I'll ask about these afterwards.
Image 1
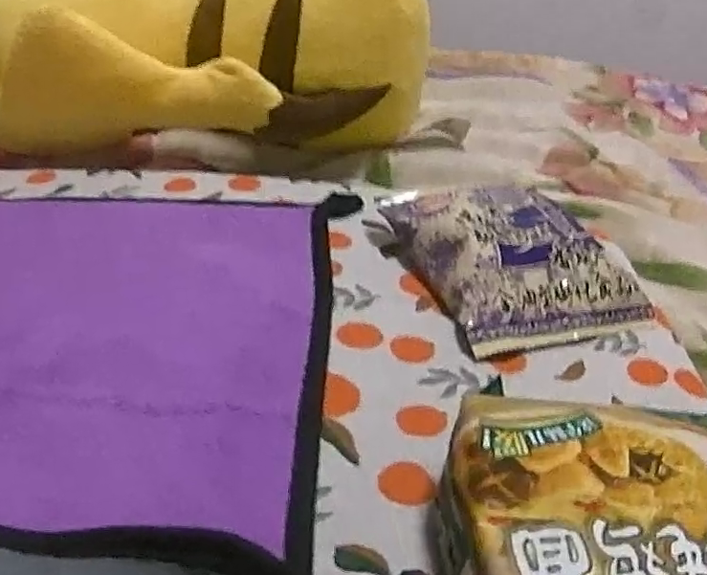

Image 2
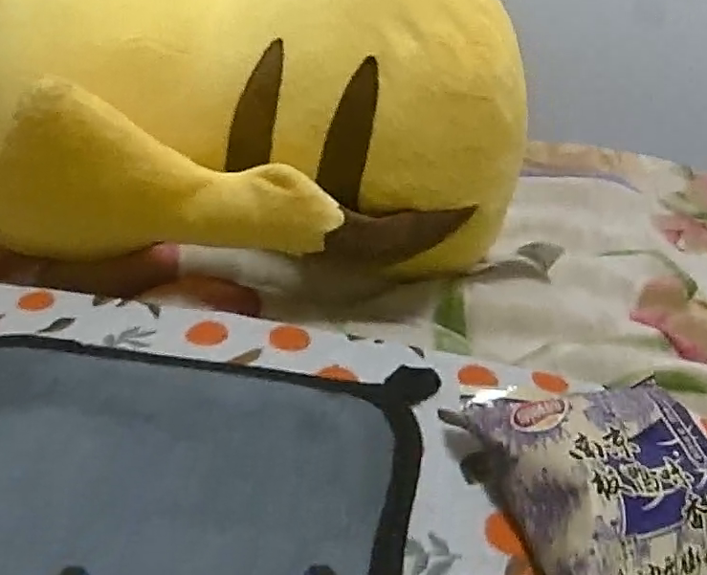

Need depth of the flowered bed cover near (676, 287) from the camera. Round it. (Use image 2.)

0.52 meters.

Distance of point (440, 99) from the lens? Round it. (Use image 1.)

0.71 meters.

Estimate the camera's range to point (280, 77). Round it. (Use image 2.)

0.41 meters.

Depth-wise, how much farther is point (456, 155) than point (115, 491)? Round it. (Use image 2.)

0.18 meters.

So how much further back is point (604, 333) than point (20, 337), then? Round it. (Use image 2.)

0.13 meters.

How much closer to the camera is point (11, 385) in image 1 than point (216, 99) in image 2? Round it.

0.16 meters.

